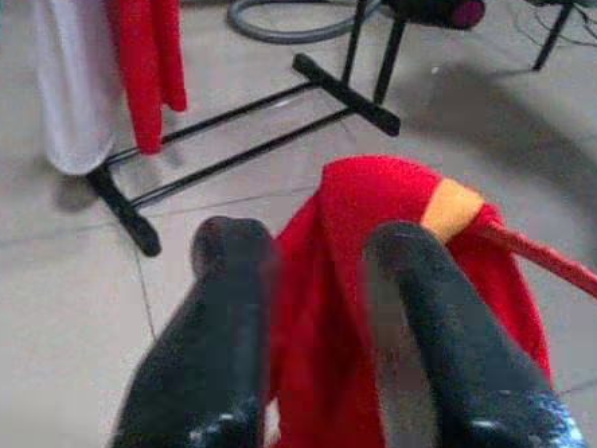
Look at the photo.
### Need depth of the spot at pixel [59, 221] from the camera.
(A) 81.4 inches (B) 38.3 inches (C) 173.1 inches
(B) 38.3 inches

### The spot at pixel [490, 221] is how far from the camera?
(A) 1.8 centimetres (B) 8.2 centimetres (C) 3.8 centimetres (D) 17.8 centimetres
(D) 17.8 centimetres

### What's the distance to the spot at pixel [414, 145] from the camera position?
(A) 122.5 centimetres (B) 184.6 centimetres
(A) 122.5 centimetres

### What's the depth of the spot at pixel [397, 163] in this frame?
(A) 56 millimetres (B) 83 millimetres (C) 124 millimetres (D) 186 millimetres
(D) 186 millimetres

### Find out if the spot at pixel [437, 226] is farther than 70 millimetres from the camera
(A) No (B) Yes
(B) Yes

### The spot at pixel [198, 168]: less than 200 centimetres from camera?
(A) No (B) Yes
(B) Yes

